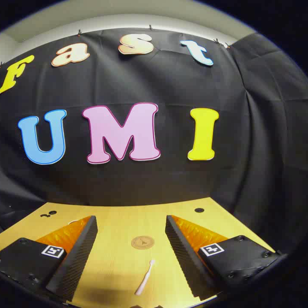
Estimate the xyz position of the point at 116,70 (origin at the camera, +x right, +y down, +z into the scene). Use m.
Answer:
(-0.169, -0.497, 0.574)

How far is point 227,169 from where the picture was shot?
0.781m

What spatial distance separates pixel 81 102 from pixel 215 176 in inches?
34.84

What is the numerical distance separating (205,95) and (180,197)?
69.2 cm

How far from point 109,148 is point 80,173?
22.2 cm

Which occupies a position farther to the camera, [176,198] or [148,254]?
[176,198]

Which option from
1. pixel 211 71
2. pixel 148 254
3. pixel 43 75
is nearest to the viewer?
pixel 148 254

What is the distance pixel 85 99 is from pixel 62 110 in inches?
5.23

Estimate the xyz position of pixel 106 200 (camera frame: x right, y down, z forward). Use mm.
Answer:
(-264, 307, 709)

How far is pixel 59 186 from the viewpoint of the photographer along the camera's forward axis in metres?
0.630

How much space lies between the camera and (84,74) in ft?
1.749

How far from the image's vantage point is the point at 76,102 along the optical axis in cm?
55.3

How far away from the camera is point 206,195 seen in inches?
31.82

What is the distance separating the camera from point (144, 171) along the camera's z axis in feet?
2.289

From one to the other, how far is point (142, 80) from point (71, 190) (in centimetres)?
79.8

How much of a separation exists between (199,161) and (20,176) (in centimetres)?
107.6

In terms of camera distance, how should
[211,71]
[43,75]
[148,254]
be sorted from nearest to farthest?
[148,254] → [43,75] → [211,71]

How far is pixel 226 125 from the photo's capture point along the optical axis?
0.731m

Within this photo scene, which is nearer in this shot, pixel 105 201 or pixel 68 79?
pixel 68 79

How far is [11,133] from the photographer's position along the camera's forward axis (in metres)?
0.444

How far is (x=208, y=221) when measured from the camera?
561mm

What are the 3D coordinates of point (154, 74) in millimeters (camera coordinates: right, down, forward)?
(26, -478, 617)

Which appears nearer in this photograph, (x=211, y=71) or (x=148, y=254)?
(x=148, y=254)
